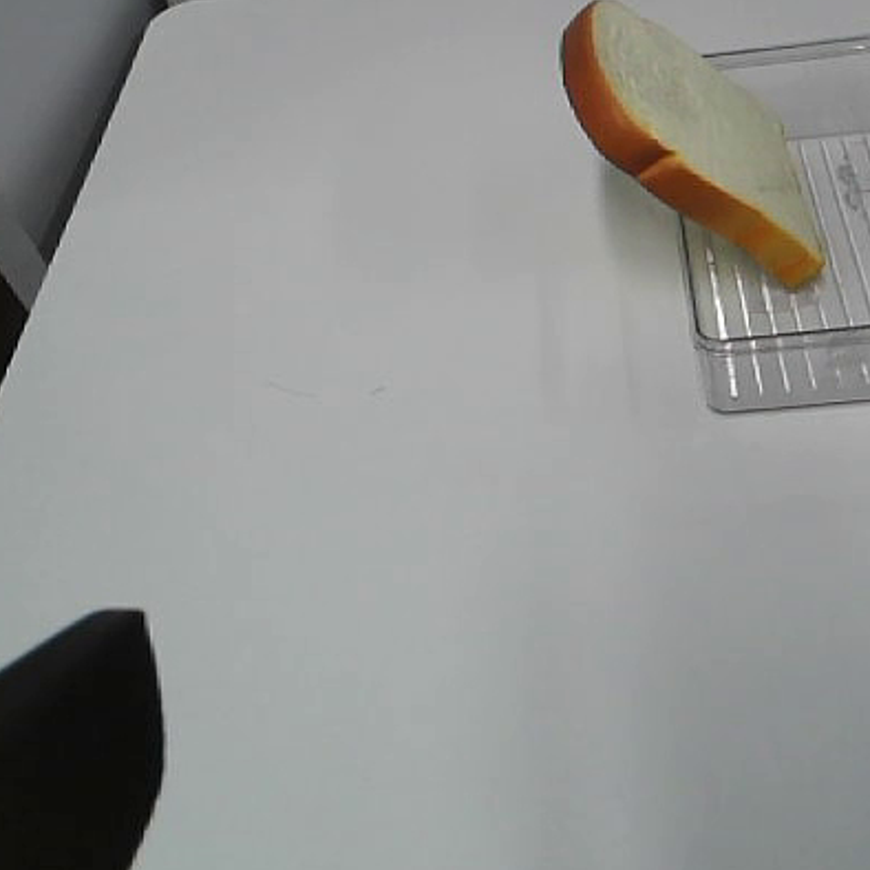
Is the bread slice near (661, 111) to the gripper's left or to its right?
right
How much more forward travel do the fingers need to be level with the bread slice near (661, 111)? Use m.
about 0.352 metres
